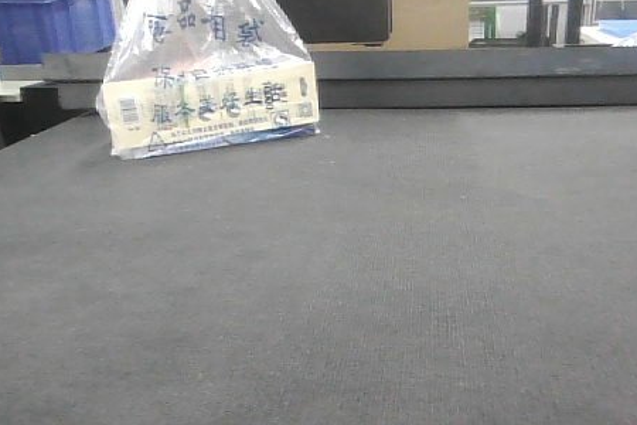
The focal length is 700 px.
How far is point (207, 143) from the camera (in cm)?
79.9
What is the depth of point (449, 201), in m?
0.616
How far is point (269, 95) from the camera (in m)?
0.818
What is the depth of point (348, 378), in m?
0.350
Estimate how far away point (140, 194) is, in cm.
65.3
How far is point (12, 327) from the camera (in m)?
0.409
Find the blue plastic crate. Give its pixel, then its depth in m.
(72, 16), 1.760 m
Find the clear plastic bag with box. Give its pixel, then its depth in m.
(198, 68), 0.779 m
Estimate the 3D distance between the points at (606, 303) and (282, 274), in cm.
21.2
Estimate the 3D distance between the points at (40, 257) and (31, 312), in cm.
10.6
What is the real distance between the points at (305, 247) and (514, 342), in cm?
19.8
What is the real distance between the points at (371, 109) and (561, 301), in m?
0.638
